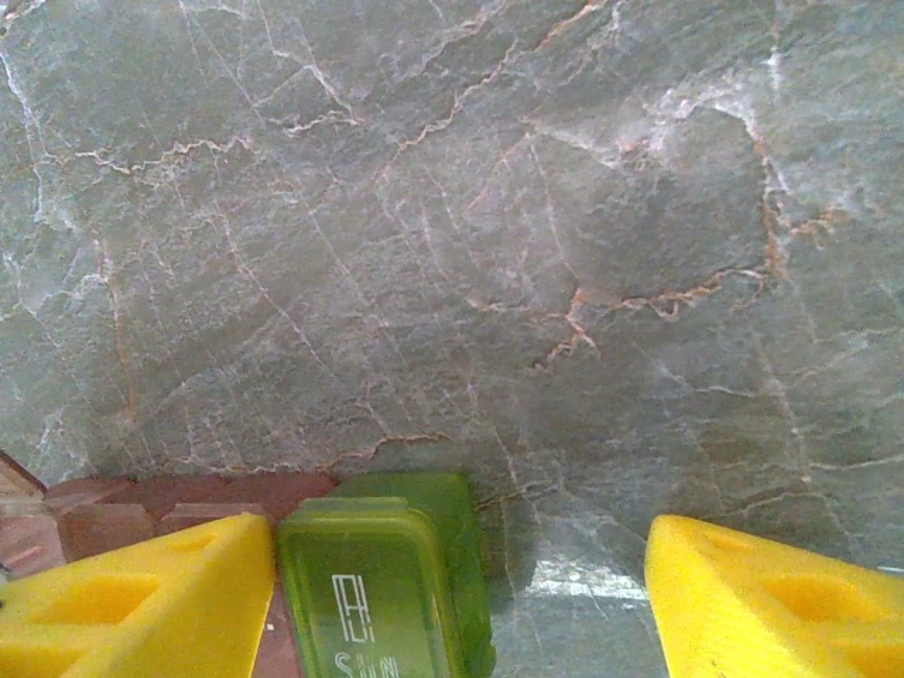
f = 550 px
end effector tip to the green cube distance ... 0.6 inches
